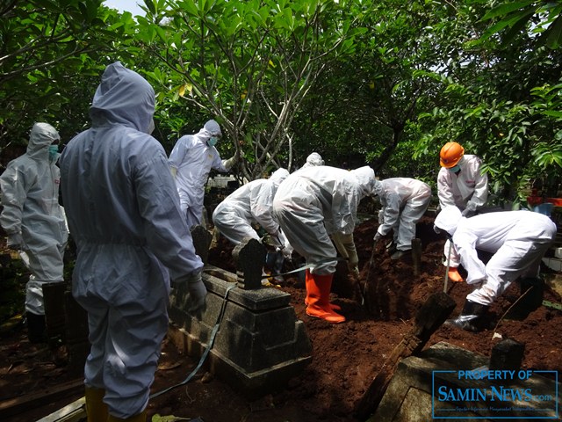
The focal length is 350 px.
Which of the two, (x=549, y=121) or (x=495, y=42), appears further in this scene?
(x=495, y=42)

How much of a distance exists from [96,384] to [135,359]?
1.23ft

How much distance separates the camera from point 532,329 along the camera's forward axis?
3.36m

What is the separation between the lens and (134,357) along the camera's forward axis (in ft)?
5.90

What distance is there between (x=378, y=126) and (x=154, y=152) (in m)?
8.14

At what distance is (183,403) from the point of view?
2.60m

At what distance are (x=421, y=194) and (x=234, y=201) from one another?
3.18 metres

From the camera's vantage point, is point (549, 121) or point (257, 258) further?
point (549, 121)

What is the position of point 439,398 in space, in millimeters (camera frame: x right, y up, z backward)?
(808, -955, -1791)

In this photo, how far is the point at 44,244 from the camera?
12.1 ft

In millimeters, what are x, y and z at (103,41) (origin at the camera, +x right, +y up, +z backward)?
(-1668, 1586, -3297)

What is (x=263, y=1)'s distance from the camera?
4.72 meters

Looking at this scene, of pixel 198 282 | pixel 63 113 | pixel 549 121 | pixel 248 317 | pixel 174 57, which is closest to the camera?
pixel 198 282

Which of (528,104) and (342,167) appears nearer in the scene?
(528,104)

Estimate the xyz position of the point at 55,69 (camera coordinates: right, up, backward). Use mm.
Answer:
(-2244, 1404, -3502)

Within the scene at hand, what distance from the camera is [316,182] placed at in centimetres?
398

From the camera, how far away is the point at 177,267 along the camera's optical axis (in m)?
1.81

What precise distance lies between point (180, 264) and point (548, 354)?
9.86 feet

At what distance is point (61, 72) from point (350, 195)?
138 inches

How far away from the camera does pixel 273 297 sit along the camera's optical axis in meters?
2.69

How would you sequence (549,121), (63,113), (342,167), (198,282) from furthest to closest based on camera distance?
1. (342,167)
2. (63,113)
3. (549,121)
4. (198,282)

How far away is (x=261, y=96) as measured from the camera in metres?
7.17

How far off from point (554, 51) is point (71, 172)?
16.5 feet
